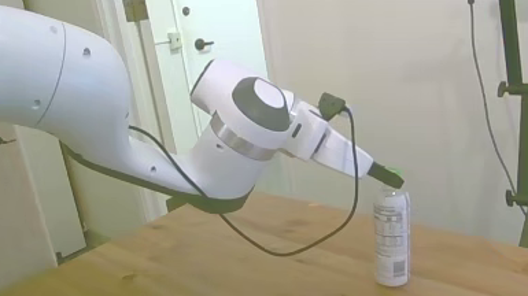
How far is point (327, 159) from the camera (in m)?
0.73
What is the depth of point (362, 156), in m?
0.74
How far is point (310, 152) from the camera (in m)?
0.74
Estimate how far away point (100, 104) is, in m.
0.53
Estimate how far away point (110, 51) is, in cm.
53.8
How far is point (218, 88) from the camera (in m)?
0.71
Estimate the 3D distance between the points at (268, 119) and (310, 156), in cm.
11.1
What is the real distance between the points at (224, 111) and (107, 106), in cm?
16.8
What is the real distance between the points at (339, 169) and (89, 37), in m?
0.36
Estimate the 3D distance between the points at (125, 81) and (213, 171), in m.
0.18
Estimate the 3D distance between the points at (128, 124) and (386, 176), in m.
0.42
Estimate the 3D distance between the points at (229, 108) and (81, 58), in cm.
20.2
